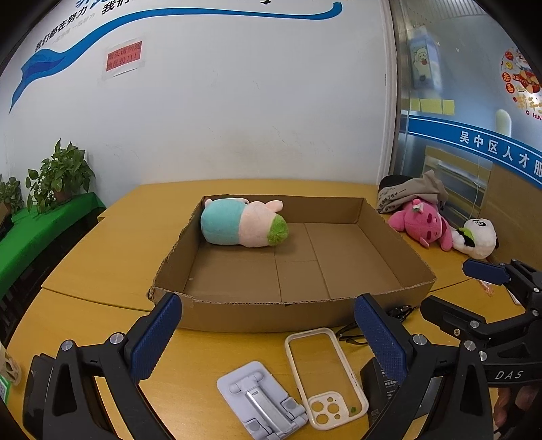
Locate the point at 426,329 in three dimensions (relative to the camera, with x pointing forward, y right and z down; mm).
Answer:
(252, 274, 168)

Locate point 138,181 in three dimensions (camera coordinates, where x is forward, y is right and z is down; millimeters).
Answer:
(920, -686, -271)

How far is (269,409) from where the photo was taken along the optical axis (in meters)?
0.161

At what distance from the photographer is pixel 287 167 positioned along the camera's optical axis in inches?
38.12

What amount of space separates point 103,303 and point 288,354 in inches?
13.36

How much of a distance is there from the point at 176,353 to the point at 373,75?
4.219ft

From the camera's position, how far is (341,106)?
826 mm

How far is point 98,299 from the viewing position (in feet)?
0.933

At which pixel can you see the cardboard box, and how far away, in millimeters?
[399, 237], 371 millimeters

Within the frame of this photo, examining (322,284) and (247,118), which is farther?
(247,118)

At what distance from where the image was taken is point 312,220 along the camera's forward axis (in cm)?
56.7

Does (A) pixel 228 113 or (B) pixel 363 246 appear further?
(A) pixel 228 113

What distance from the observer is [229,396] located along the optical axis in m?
0.178

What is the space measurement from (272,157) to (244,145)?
0.479ft

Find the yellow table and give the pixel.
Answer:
(84, 257)

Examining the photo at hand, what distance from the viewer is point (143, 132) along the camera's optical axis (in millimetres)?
802

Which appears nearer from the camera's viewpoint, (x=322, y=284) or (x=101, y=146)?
(x=322, y=284)

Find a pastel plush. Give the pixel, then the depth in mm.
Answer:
[242,225], 411 mm

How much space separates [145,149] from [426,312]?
3.732ft

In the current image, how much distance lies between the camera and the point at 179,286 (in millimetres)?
316
